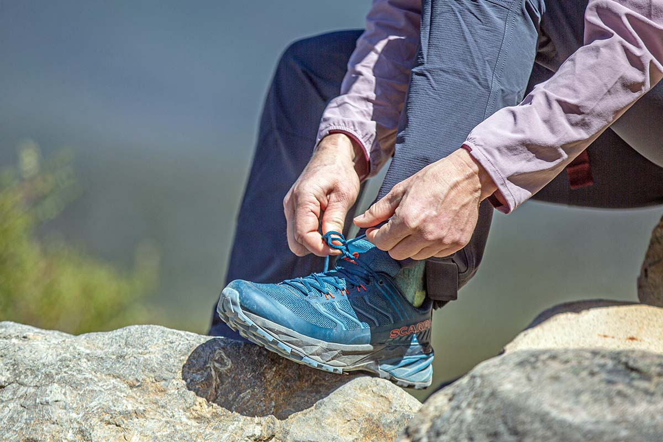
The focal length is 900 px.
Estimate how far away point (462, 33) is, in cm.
120.4
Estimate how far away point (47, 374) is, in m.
1.167
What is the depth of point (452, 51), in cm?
120.1
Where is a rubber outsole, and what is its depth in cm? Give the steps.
Position in the image: (294, 354)
Edge pixels: (216, 312), (427, 386)
Span in the image = sqrt((427 - 216)**2 + (386 - 312)**2) = 224 px
True span ~ 27.7 cm
Distance from the camera = focal length * true span / span in the image = 900 * 27.7 / 224 = 111.3 cm
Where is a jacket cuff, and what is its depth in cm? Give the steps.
Position in the image: (497, 178)
Edge pixels: (468, 139), (511, 211)
Span in the image = sqrt((511 - 468)**2 + (211 - 139)**2) = 84 px
True span ~ 10.3 cm
Distance from the camera = focal length * true span / span in the image = 900 * 10.3 / 84 = 110.4 cm
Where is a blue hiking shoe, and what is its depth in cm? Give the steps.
Position in the image: (338, 317)
Edge pixels: (221, 295), (430, 333)
Span in the image = sqrt((430 - 221)**2 + (333 - 295)**2) = 212 px
True span ~ 27.8 cm
Distance from the camera = focal length * true span / span in the image = 900 * 27.8 / 212 = 118.0 cm
